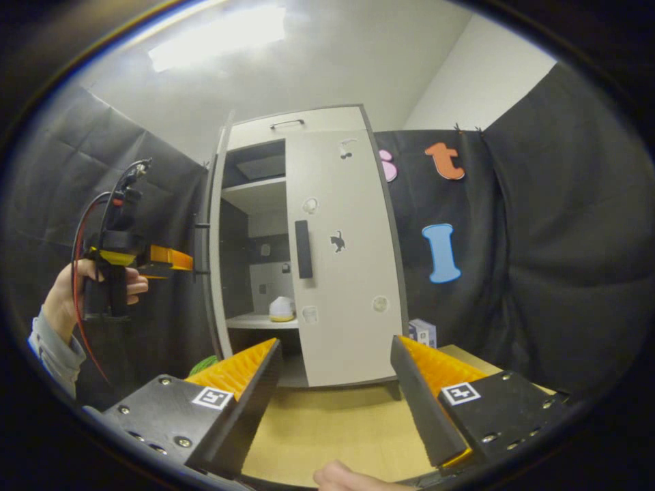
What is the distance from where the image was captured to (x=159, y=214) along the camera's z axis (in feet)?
2.76

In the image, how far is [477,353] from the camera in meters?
0.86

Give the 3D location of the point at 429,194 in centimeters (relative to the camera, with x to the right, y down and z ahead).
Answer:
(51.7, -29.7, 99.8)

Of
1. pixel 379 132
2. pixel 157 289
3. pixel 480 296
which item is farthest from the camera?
pixel 379 132

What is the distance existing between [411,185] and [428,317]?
76.0cm

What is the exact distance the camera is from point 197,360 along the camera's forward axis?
0.86 metres

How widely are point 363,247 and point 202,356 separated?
110.4cm

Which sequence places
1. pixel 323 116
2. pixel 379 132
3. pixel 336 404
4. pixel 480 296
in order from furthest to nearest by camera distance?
pixel 379 132, pixel 480 296, pixel 323 116, pixel 336 404

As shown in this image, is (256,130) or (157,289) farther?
(157,289)

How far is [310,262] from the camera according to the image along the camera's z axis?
518 millimetres

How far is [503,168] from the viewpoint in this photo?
0.83m

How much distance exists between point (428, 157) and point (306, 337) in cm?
113.7

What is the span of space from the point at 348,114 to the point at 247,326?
81.5 cm

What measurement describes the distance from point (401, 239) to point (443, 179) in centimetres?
44.9

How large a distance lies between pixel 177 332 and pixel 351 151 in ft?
3.78

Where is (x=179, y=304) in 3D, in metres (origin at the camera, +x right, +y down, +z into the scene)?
(-0.759, 0.335, 0.893)

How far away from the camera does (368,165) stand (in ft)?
1.87

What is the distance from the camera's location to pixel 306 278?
1.724 ft

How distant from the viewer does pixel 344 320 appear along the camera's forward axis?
1.673ft

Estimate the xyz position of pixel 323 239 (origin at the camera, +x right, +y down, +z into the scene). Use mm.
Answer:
(-9, -18, 546)

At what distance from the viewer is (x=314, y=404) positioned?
0.49 meters

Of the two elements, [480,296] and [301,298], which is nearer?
[301,298]

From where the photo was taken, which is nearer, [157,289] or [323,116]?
[323,116]
